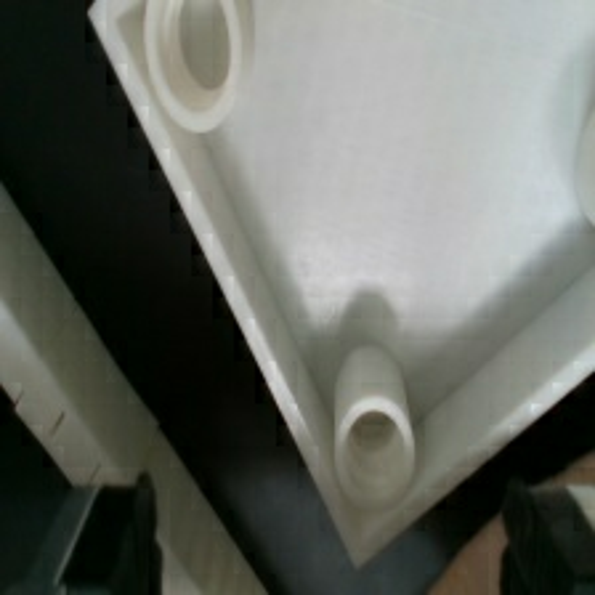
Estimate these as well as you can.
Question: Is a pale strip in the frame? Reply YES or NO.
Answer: YES

